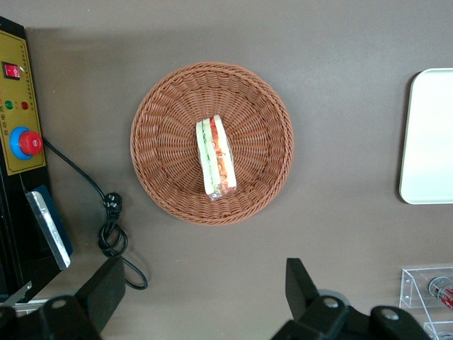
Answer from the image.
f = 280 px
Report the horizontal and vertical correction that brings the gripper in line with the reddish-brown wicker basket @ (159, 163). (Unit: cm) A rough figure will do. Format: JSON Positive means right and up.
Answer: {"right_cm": -12, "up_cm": 1}
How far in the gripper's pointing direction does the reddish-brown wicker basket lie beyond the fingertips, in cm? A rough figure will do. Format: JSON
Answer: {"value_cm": 38}
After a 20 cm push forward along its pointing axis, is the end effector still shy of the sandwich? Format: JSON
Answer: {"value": true}
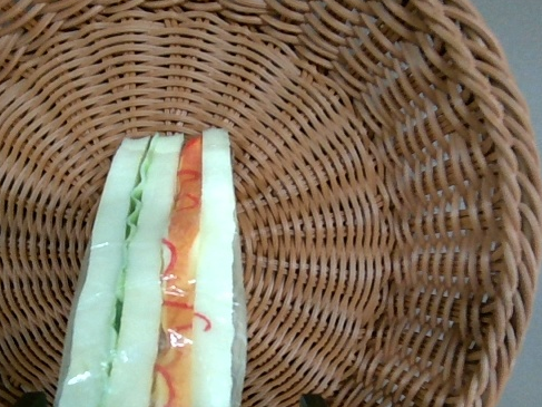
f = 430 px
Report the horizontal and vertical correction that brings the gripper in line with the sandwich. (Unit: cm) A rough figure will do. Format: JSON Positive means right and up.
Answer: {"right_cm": 0, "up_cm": 3}
